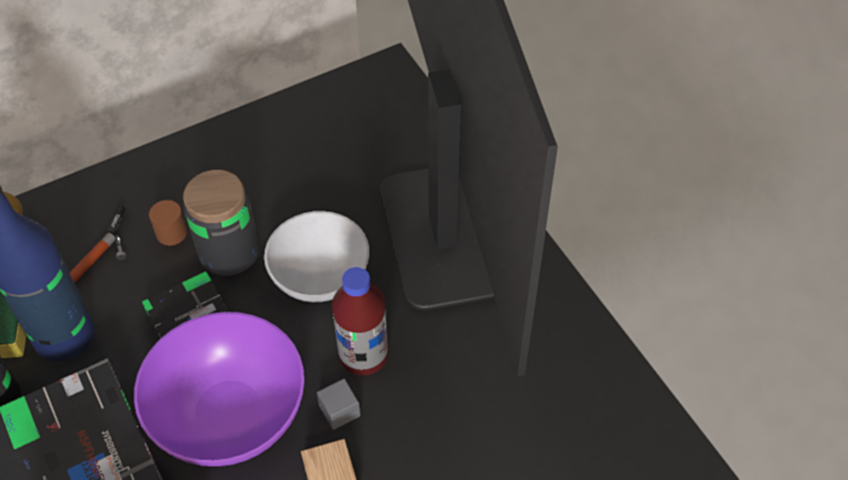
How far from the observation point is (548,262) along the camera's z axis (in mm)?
1404

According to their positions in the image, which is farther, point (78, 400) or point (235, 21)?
point (235, 21)

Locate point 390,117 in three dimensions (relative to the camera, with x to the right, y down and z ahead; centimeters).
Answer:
(-4.8, -17.5, 155.1)

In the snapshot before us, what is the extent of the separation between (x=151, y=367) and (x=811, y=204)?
67.21 inches

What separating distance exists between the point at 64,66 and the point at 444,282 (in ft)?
2.179

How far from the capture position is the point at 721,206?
2.454 metres

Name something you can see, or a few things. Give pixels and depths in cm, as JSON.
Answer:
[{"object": "bowl", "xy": [315, 254], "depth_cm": 140.8}, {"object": "cylinder", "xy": [168, 222], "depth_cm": 139.0}]

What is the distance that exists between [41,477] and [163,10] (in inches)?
28.80

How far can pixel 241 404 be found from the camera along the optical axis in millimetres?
1283

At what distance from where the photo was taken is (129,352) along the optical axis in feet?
4.363

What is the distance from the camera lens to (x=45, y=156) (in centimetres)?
169.2

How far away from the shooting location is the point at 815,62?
2715 mm

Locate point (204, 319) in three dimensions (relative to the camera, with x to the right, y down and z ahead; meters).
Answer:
(-0.259, 0.094, 1.280)

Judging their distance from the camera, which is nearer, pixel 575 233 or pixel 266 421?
pixel 266 421

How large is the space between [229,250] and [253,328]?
0.115 metres

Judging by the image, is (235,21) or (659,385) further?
(235,21)

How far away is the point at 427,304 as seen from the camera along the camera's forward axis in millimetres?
1356

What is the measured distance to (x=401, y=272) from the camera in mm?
1384
